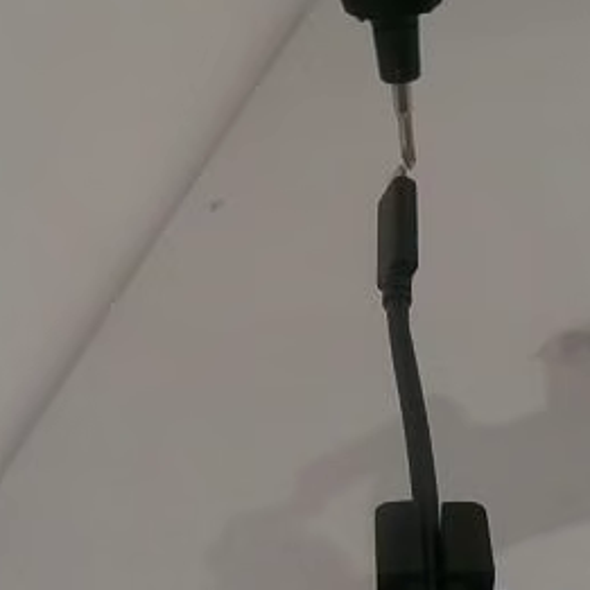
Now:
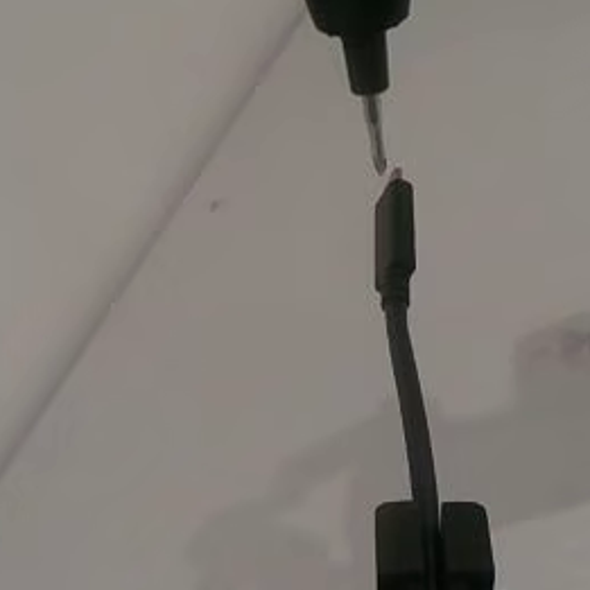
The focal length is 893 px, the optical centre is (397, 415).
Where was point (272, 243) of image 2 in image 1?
[276, 245]
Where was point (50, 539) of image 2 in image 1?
[52, 540]
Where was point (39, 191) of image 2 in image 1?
[44, 191]
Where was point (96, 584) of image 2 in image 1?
[98, 586]
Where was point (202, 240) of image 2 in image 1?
[206, 242]
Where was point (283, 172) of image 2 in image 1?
[288, 175]
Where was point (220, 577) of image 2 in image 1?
[223, 580]
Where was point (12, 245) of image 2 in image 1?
[16, 245]
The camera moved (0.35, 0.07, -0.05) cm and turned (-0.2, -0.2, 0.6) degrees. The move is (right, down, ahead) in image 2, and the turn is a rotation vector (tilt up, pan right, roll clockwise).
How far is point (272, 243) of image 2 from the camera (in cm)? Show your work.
Same point in image 1: (276, 245)
Lens distortion: small
Corrected for the turn = (276, 245) rotated by (0.2, 0.2, -0.6) degrees = (277, 243)
Disparity in x = 277 - 272 = 5 px, too small to triangulate
Estimated depth: about 49.1 cm
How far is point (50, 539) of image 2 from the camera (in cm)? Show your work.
Same point in image 1: (52, 540)
Lens distortion: small
Corrected for the turn = (52, 540) rotated by (0.2, 0.2, -0.6) degrees = (57, 540)
Disparity in x = 57 - 50 = 7 px, too small to triangulate
Estimated depth: about 38.7 cm
